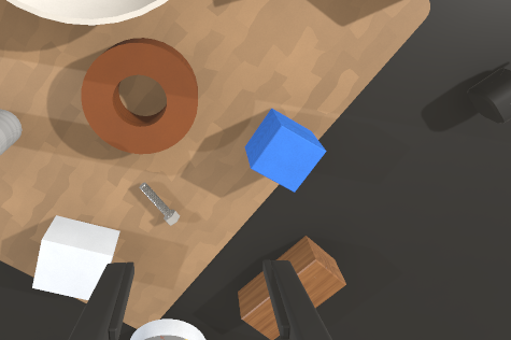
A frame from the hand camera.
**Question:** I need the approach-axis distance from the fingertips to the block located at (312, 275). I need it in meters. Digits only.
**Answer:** 0.11

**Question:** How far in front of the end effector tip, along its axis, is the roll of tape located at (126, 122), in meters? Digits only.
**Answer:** 0.11

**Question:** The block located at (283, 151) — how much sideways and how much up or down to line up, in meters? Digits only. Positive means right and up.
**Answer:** (+0.05, +0.01)

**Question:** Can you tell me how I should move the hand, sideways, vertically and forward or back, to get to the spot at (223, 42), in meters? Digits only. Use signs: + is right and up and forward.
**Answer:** (+0.02, +0.07, +0.12)

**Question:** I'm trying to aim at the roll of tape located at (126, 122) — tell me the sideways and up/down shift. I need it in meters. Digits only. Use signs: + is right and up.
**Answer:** (-0.04, +0.02)

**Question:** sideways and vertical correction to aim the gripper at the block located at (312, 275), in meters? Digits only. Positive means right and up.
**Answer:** (+0.08, -0.09)

